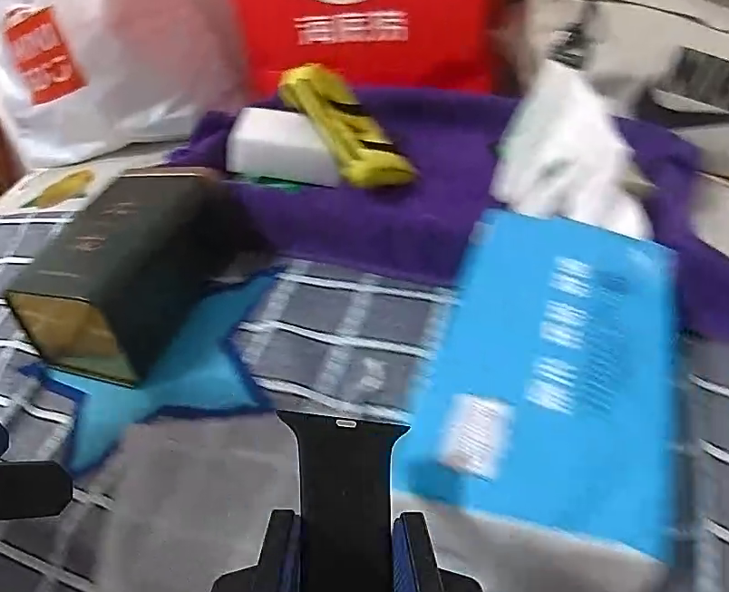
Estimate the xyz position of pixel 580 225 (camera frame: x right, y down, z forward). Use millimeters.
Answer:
(97, -34, 238)

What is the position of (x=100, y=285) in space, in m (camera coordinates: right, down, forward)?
(-0.123, -0.008, 0.242)

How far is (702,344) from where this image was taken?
24.8 centimetres

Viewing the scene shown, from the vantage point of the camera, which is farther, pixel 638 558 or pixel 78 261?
pixel 78 261

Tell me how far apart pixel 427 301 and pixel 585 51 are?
10.47 inches

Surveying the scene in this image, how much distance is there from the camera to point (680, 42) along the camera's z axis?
1.162 feet

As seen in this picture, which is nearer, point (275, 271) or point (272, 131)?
point (275, 271)

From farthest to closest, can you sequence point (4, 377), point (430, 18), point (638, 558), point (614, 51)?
point (430, 18)
point (614, 51)
point (4, 377)
point (638, 558)

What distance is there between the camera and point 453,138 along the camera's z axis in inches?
17.51

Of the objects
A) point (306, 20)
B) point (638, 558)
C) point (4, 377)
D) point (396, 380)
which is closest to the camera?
point (638, 558)

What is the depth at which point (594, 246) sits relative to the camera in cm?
22.4

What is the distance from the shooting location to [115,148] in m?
0.513

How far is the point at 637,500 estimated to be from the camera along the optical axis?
137 mm

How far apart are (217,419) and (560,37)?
38.6 cm

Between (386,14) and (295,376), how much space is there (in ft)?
1.077

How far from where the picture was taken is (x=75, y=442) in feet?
0.803

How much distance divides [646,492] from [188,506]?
17.3cm

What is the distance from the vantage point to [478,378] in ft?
0.581

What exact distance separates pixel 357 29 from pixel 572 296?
1.141 ft

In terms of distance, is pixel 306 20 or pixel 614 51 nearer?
pixel 614 51

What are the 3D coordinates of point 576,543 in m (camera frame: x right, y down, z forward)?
(0.058, 0.065, 0.133)

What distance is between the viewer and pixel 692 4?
0.347 metres

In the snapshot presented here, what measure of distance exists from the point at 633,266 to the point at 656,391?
2.59 inches
